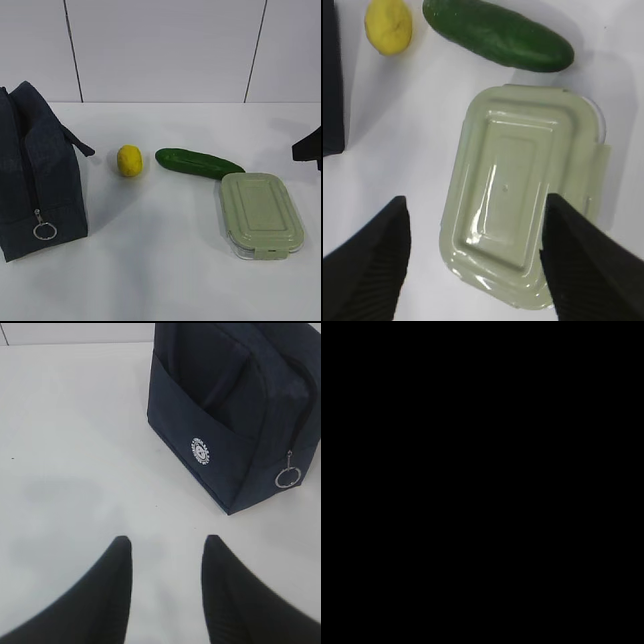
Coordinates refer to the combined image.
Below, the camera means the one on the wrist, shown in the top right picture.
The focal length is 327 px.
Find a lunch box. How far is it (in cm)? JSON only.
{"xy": [525, 194], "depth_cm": 21.7}
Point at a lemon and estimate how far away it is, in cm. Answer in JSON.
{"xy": [388, 25], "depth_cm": 34.9}
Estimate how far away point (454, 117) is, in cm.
33.3
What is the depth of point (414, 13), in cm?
38.1
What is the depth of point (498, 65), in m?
0.312
